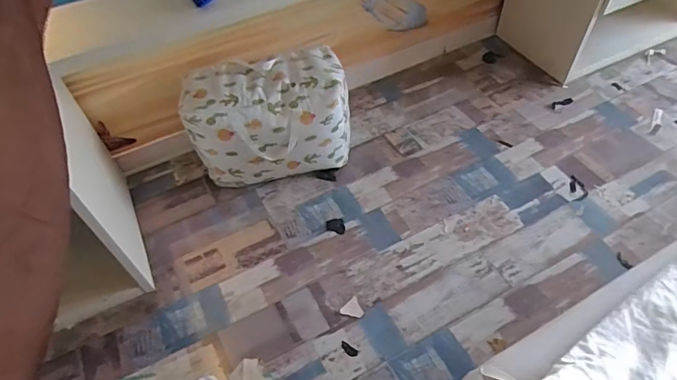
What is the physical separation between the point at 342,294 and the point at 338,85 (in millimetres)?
780

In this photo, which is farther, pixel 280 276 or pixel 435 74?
pixel 435 74

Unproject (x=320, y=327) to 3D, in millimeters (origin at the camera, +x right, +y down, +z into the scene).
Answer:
(-63, 473, 1525)

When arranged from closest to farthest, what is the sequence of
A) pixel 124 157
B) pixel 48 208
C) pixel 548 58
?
pixel 48 208
pixel 124 157
pixel 548 58

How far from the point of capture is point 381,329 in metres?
1.504

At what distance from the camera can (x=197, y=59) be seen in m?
1.924

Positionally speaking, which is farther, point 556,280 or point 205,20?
point 205,20

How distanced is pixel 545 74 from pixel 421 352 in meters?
1.637

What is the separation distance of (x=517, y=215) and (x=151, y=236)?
1.459 metres

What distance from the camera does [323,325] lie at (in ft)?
5.024

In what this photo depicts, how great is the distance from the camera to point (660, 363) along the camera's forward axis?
2.653 feet

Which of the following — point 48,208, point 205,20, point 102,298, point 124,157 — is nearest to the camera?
point 48,208

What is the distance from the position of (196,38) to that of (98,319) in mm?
1146

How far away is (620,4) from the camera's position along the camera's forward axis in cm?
200.0

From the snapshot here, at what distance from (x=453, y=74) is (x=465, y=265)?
1132 mm

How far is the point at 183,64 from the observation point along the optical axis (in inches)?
74.99

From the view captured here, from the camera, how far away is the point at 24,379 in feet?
2.093

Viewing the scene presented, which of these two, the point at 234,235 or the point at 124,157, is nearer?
the point at 234,235

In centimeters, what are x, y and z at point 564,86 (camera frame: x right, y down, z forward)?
(115.3, -52.8, 227.2)

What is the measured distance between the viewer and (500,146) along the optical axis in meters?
2.031

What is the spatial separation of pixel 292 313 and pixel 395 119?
109.9 centimetres

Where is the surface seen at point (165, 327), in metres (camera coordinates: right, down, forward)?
(-0.604, 0.479, 1.553)

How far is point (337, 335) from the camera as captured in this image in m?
1.500
